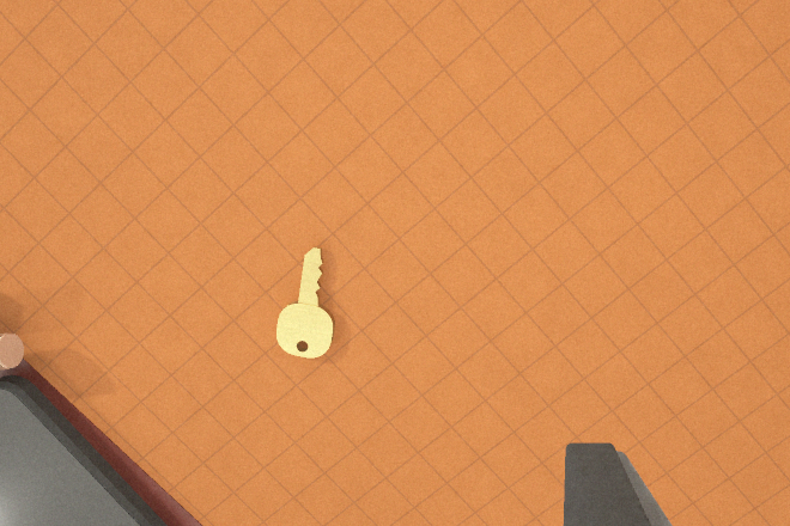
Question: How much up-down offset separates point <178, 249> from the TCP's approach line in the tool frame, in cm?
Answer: up 1.1

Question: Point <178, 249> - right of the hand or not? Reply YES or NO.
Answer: NO

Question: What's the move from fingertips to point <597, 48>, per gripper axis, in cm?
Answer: right 7.0, then up 7.5, then forward 11.7

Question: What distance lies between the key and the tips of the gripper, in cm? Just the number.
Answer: 12.0

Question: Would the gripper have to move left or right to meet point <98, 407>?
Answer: left

